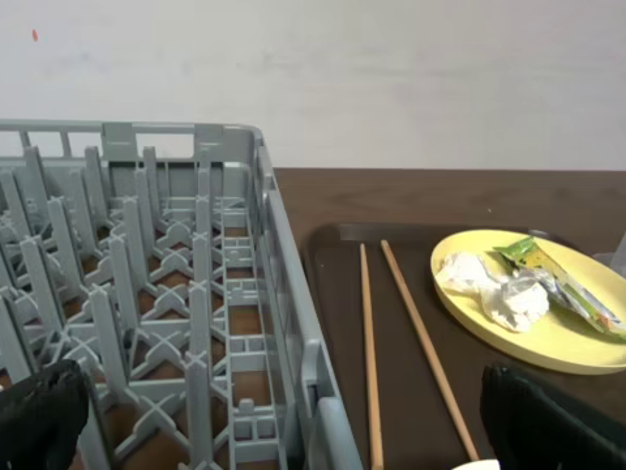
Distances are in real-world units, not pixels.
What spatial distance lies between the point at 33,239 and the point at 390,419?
25.7 centimetres

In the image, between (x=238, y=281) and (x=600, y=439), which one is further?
(x=238, y=281)

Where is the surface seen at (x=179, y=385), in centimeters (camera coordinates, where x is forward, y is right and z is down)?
(27.2, -8.8, 9.9)

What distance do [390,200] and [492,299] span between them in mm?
225

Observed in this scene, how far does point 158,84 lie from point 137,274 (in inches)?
11.79

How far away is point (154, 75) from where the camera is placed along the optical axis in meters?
0.527

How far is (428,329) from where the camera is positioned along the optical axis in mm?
354

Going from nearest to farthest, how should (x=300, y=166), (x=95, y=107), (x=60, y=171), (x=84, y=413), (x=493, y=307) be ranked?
(x=84, y=413)
(x=493, y=307)
(x=60, y=171)
(x=95, y=107)
(x=300, y=166)

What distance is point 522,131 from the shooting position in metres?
0.675

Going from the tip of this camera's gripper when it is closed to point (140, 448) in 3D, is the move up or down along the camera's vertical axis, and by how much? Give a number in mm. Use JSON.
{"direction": "down", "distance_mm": 91}

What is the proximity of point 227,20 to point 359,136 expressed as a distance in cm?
23.8

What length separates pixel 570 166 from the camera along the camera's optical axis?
2.381ft

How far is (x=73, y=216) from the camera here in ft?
1.414

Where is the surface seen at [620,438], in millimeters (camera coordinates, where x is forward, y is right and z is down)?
(66, 46, 30)

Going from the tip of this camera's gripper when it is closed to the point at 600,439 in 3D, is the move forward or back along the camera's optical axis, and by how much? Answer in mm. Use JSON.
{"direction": "back", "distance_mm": 28}

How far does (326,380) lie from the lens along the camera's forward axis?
187 mm

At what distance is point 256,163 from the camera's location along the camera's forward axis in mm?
412

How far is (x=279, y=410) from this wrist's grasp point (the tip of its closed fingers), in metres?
0.173

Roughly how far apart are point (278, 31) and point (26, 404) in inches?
21.44

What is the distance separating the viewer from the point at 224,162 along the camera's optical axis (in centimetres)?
47.5

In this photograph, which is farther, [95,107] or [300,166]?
[300,166]

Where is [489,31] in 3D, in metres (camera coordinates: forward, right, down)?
(0.586, 0.236, -0.273)

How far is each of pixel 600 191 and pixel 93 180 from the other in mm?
696

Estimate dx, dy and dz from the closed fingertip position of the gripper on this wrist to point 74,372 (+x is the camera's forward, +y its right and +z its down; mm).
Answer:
(-9, -42, -5)

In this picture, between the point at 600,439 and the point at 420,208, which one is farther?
the point at 420,208

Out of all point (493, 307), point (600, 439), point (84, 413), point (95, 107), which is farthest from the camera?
point (95, 107)

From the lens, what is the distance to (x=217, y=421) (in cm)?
25.8
